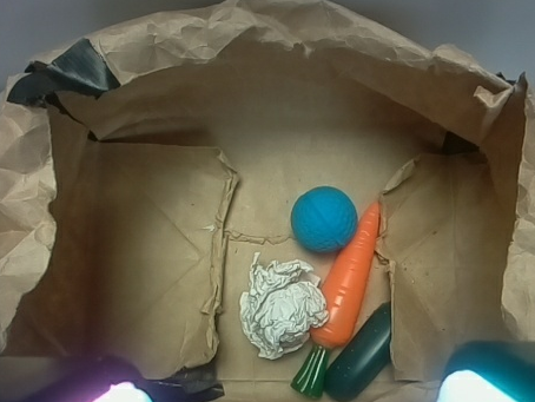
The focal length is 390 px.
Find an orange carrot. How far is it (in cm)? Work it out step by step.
Position in the image: (348, 276)
Endpoints: (310, 396), (369, 207)
Apparent size = √((369 − 310)² + (396 − 207)²) = 198 px
True size ≈ 12.3 cm
Depth = focal length × true size ÷ apparent size = 390 × 12.3 ÷ 198 = 24.2 cm
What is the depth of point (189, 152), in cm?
25.0
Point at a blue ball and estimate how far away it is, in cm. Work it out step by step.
Position in the image: (325, 217)
Endpoints: (290, 219), (357, 219)
Apparent size = 357 − 290 = 67 px
True size ≈ 3.9 cm
Depth = focal length × true size ÷ apparent size = 390 × 3.9 ÷ 67 = 22.7 cm
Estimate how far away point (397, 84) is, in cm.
19.1
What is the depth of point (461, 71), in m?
0.151
